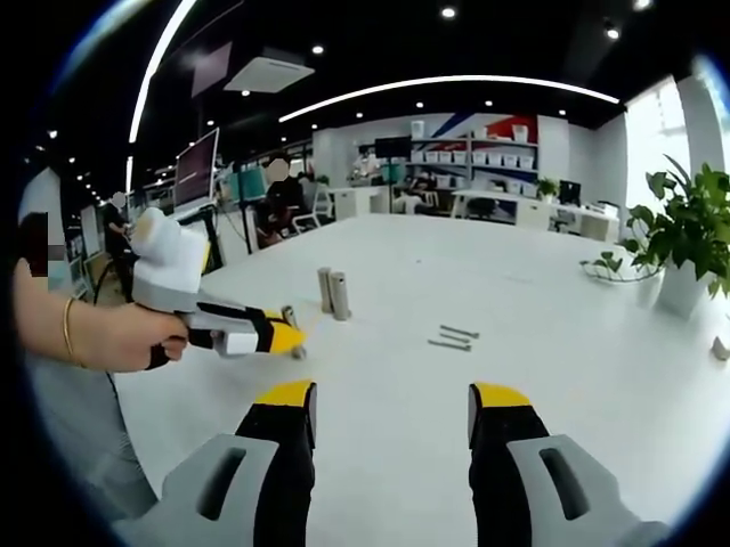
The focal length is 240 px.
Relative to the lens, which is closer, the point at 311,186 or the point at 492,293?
the point at 492,293

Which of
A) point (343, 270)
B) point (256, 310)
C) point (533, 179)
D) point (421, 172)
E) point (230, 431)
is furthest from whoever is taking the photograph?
point (421, 172)

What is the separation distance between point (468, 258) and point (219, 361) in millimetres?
537

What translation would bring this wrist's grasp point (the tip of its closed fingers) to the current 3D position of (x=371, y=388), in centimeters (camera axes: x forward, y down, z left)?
(9.3, 4.6, 1.3)

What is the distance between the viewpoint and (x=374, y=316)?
0.339 meters

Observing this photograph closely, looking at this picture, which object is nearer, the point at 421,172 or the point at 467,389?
the point at 467,389

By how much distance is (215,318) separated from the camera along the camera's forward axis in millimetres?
159

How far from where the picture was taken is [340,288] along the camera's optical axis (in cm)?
31.4

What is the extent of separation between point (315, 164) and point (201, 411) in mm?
6362

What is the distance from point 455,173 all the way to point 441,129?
1201 mm

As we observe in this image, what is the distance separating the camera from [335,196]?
358.5cm

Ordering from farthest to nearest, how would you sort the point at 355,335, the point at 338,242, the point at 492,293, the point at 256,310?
1. the point at 338,242
2. the point at 492,293
3. the point at 355,335
4. the point at 256,310

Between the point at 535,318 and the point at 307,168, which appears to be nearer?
the point at 535,318

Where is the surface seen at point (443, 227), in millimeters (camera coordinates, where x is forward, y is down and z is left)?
(875, -190, -234)

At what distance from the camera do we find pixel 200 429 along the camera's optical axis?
0.483 feet

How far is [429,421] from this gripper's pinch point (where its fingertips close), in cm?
9.0

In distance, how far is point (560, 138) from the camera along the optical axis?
3541 mm

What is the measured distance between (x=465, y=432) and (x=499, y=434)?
130 mm

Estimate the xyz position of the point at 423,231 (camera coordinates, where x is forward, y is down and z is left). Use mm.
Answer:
(799, -156, -145)

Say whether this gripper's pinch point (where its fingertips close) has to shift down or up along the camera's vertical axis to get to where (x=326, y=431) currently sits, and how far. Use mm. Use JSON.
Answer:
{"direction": "down", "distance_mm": 68}

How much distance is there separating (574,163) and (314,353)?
19.882 ft

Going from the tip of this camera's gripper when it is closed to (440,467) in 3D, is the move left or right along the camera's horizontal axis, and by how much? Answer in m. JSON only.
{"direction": "right", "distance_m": 0.041}

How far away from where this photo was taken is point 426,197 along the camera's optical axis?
475.3cm

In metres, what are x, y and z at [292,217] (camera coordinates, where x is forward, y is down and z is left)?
(2.247, -0.607, 0.878)

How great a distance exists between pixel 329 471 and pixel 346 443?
1.16 inches

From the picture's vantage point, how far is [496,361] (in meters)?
0.236

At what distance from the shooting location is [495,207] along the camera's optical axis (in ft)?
12.468
